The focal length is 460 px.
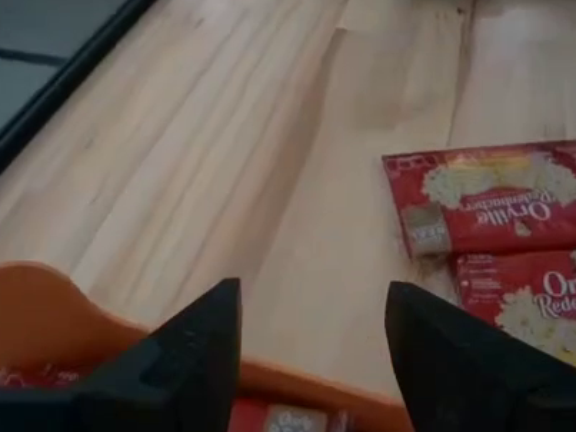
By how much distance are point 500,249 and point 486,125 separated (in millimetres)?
144

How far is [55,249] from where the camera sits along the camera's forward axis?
362mm

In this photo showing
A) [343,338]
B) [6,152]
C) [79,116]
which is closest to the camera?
[343,338]

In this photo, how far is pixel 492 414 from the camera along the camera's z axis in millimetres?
63

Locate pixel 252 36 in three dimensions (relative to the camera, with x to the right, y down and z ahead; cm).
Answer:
(-4.1, -20.5, 53.0)

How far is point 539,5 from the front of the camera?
0.515 meters

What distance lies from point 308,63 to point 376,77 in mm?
75

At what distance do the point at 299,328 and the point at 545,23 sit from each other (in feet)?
1.404

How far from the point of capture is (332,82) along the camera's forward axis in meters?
0.465

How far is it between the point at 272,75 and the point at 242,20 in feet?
0.389

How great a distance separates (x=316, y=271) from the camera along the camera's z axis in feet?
1.088

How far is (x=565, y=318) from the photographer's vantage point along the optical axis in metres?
0.283

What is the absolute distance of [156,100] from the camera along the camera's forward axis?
0.471m

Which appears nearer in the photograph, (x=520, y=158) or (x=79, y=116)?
(x=520, y=158)

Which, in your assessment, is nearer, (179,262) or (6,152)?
(179,262)

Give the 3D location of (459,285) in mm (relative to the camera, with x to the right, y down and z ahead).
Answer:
(113, 46, 306)

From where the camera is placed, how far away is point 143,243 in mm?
358

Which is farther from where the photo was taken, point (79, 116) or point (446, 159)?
point (79, 116)

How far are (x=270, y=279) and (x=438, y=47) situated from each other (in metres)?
0.318

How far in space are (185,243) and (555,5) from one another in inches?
18.77

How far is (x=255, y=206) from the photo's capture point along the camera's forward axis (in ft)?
1.223

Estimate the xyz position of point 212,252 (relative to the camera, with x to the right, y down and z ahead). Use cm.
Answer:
(-5.7, 2.8, 34.9)

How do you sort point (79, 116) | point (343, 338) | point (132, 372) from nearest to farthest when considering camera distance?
point (132, 372), point (343, 338), point (79, 116)
